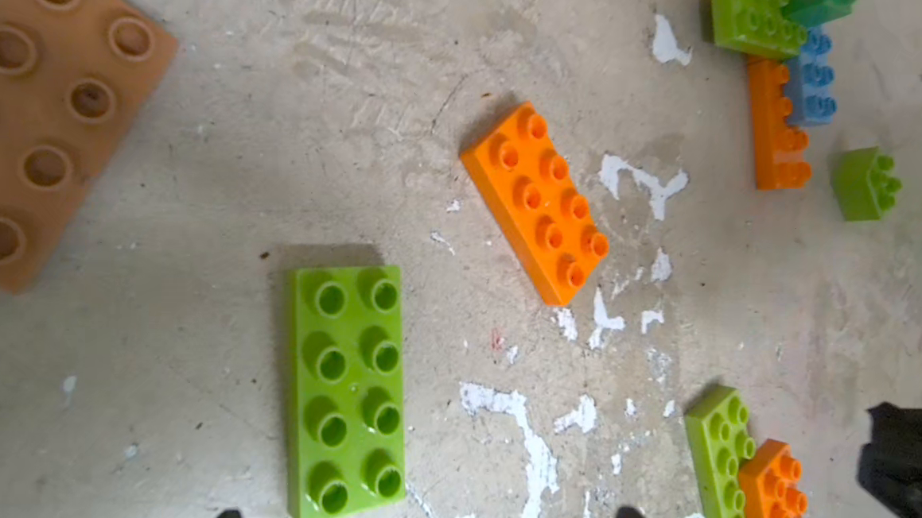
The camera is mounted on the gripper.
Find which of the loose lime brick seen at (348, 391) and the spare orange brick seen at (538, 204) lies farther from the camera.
The spare orange brick, I'd say.
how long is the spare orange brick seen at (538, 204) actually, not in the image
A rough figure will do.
63 millimeters, roughly.
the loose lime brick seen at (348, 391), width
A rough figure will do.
Probably around 33 millimeters.
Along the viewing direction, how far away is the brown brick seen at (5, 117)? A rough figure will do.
109 millimeters or so.
